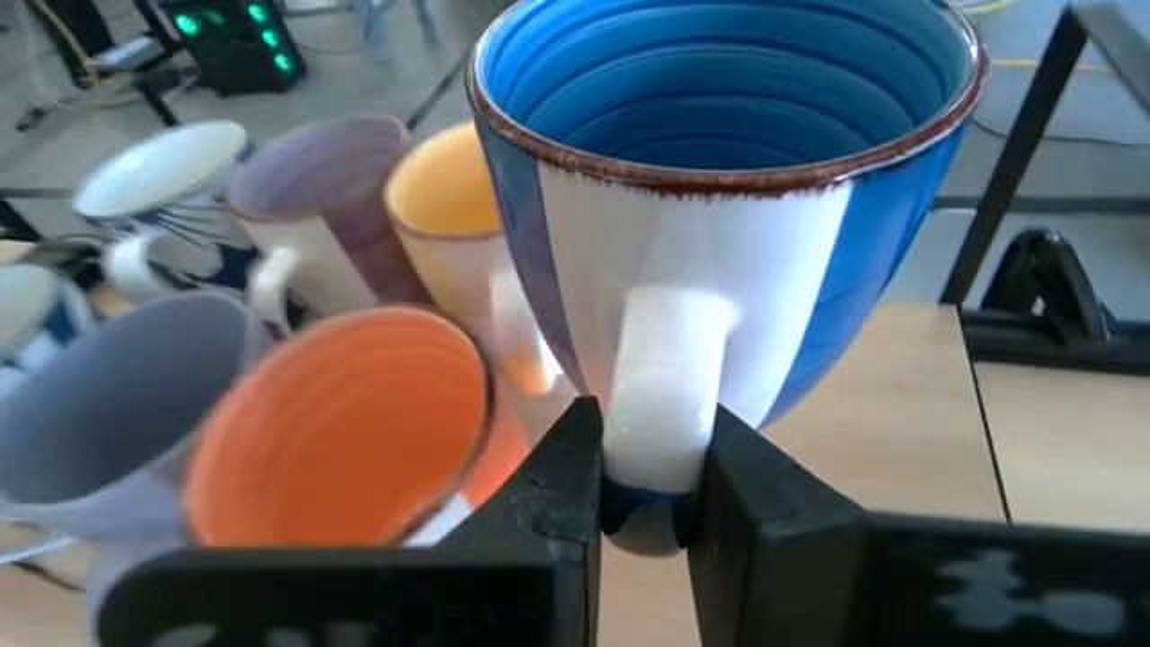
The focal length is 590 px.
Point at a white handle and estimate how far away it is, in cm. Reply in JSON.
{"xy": [676, 317], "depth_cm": 9.0}
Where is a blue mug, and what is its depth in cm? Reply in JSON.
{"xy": [721, 135], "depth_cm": 14.7}
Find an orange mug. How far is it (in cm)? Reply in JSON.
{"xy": [365, 439], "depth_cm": 18.5}
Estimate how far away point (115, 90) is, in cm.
311.6
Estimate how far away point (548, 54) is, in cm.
12.7
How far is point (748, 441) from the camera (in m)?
0.08
